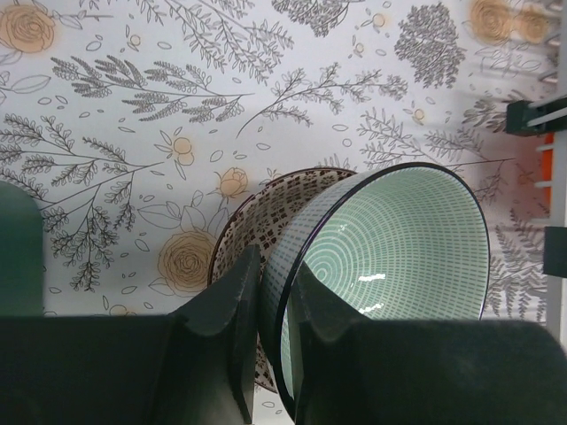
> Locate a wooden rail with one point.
Not visible.
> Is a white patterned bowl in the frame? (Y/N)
Y.
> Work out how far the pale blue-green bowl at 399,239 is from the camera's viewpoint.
Roughly 173 millimeters.
